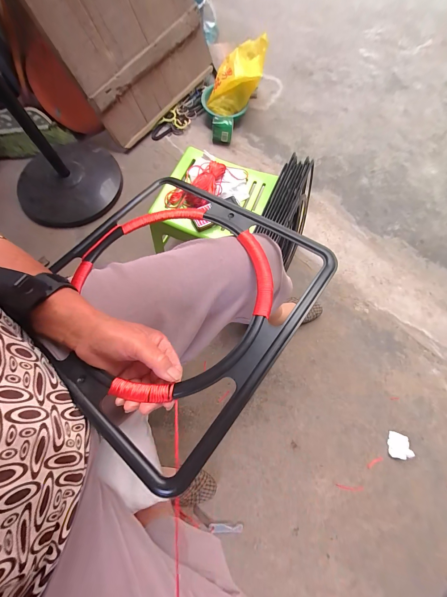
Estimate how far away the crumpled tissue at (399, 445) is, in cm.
69.2
